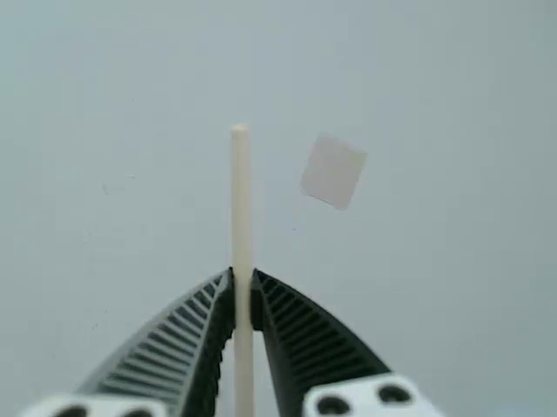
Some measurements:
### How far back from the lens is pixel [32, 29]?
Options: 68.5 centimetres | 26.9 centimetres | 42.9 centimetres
26.9 centimetres

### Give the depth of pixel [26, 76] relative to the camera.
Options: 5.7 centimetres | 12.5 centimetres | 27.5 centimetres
27.5 centimetres

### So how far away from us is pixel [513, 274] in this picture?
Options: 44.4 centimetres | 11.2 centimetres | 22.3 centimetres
44.4 centimetres

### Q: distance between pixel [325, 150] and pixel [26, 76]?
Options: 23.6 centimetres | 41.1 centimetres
23.6 centimetres

